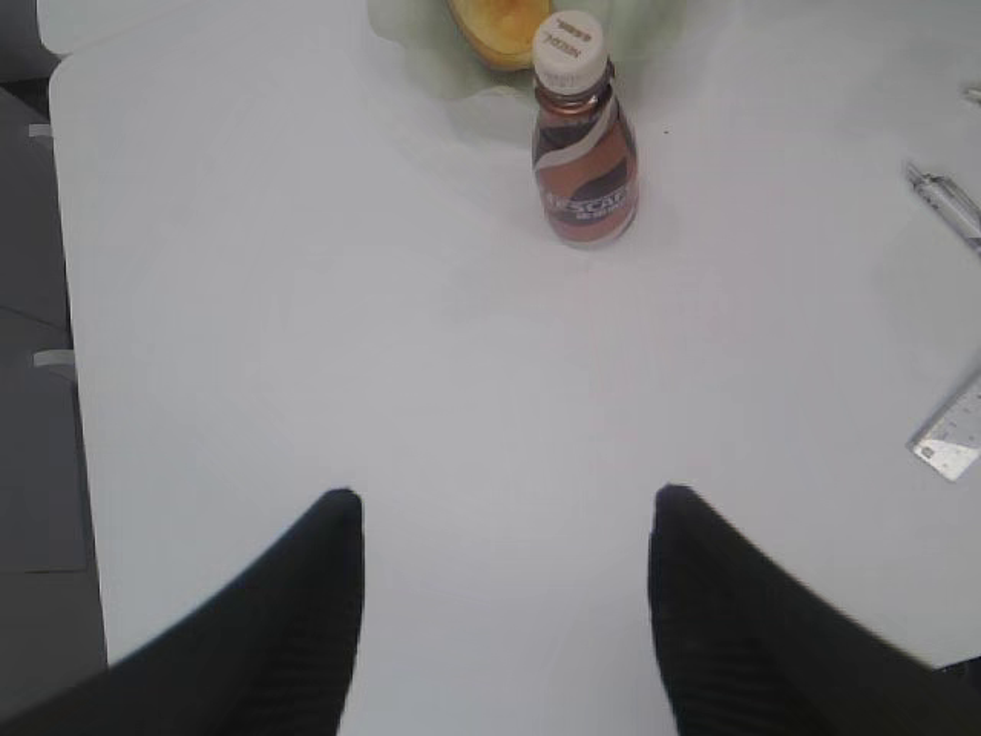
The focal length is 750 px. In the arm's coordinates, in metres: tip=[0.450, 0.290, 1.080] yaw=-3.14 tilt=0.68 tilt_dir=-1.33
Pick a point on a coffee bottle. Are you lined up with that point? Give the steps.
Coffee bottle: at (584, 152)
Spot straight below the gripper: (603, 561)
Gap right in the image ≈ 0.002 m
Gap up in the image ≈ 0.192 m
Image right, in the arm's axes = (cos(yaw), sin(yaw)) = (cos(-3.14), sin(-3.14)) = (-1.000, -0.002)
Image up, in the arm's axes = (-sin(yaw), cos(yaw)) = (0.002, -1.000)
Move = gap right × image right + gap up × image up = 0.002 × (-1.000, -0.002) + 0.192 × (0.002, -1.000) = (-0.002, -0.192) m
Goal = tip + move = (0.450, 0.290) + (-0.002, -0.192) = (0.448, 0.098) m
Length of the move = √((-0.002)² + (-0.192)²) = 0.192 m
Lined up (within 0.02 m)? 0.192 ≥ 0.02, so no
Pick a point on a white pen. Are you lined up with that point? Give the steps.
White pen: at (944, 198)
Spot straight below the gripper: (603, 561)
Gap right in the image ≈ 0.199 m
Gap up in the image ≈ 0.202 m
Image right, in the arm's axes = (cos(yaw), sin(yaw)) = (cos(-3.14), sin(-3.14)) = (-1.000, -0.002)
Image up, in the arm's axes = (-sin(yaw), cos(yaw)) = (0.002, -1.000)
Move = gap right × image right + gap up × image up = 0.199 × (-1.000, -0.002) + 0.202 × (0.002, -1.000) = (-0.199, -0.202) m
Goal = tip + move = (0.450, 0.290) + (-0.199, -0.202) = (0.251, 0.088) m
Length of the move = √((-0.199)² + (-0.202)²) = 0.284 m
Lined up (within 0.02 m)? 0.284 ≥ 0.02, so no
